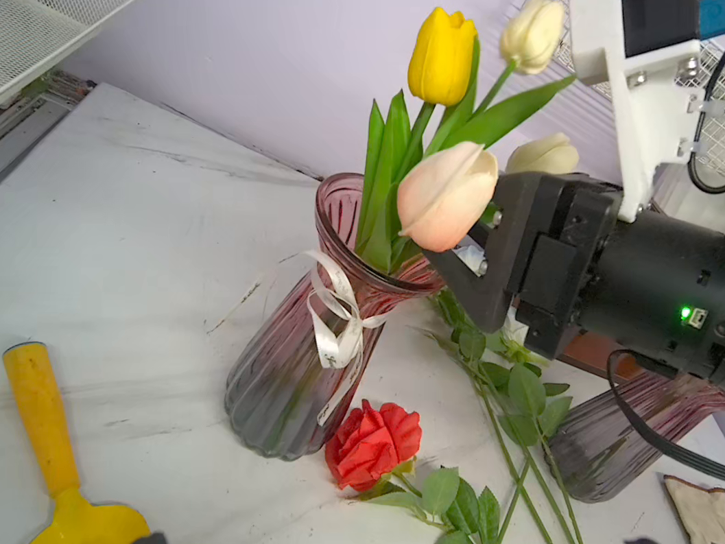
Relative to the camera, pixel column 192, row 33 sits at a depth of 60.8 centimetres.
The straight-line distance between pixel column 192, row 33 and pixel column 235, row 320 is 35.7 centimetres.
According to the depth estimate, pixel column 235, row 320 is 47.1 centimetres from the camera.
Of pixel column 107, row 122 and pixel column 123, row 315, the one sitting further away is pixel column 107, row 122.
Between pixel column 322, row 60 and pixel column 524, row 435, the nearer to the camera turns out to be pixel column 524, row 435.
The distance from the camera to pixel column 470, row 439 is 50.4 centimetres.
